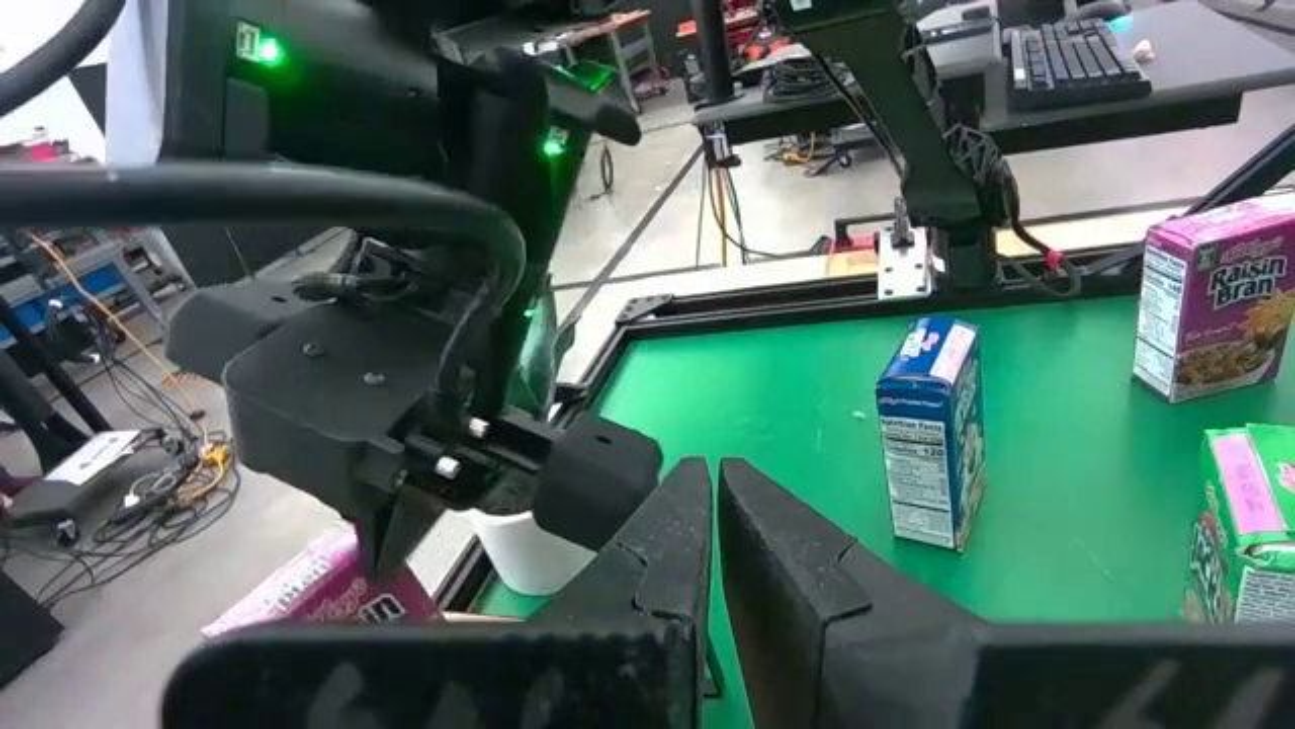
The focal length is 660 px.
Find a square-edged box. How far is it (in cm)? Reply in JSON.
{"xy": [927, 385], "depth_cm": 35.0}
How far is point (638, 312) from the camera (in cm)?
78.6
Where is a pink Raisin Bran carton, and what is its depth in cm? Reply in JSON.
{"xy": [1217, 310], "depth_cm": 42.2}
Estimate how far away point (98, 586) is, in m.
2.12
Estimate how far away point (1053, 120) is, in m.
0.88
